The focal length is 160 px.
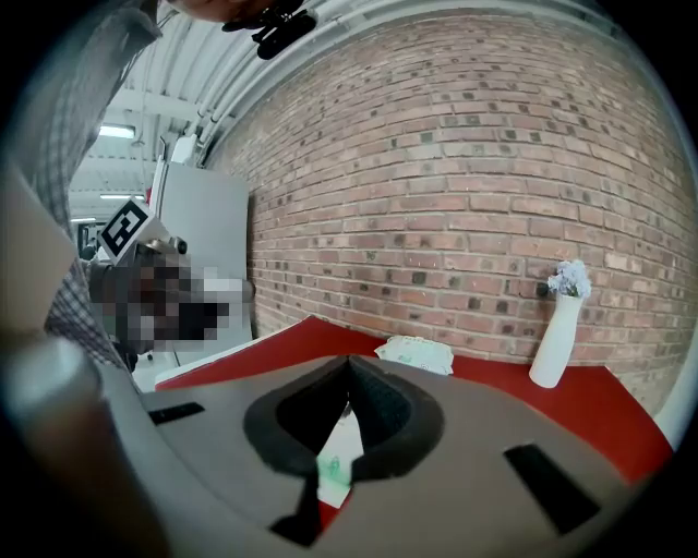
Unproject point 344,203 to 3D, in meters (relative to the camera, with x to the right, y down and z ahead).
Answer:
(-0.014, -0.282, 0.606)

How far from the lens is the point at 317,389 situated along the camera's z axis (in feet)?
0.24

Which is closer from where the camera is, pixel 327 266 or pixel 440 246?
pixel 440 246

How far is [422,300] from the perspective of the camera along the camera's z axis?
1.608 ft

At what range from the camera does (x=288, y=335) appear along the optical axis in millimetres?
556

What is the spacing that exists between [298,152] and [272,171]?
235 millimetres

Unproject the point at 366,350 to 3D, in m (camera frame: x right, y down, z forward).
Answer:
(0.061, 0.234, 0.492)

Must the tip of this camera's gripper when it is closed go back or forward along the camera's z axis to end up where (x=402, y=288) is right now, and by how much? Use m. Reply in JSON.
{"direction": "forward", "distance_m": 0.414}

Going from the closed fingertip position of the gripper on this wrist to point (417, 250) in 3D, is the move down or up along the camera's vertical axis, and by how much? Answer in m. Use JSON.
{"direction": "up", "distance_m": 0.134}

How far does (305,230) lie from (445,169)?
59.3 centimetres

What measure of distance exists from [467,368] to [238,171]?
73.11 inches

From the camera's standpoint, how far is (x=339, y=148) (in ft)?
1.93

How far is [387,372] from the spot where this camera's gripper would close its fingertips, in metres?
0.04

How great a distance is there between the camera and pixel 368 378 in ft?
0.28

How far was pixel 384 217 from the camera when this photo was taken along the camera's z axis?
530mm

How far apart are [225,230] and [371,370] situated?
1041mm

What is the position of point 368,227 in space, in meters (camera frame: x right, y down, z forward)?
(0.071, -0.173, 0.565)

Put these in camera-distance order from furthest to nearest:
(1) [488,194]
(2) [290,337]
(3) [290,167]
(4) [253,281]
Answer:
(4) [253,281] > (3) [290,167] > (2) [290,337] > (1) [488,194]

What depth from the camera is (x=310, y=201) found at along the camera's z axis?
695 millimetres

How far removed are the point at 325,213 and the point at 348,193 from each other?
0.13 m

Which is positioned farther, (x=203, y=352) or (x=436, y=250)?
(x=203, y=352)

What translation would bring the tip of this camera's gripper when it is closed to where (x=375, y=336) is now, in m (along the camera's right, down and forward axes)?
(0.110, 0.168, 0.477)

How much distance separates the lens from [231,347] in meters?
0.87

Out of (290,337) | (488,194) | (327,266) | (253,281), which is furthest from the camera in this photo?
(253,281)

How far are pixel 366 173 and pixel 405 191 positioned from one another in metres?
0.16

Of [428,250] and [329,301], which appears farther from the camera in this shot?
[329,301]

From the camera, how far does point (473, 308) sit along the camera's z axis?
1.342 feet
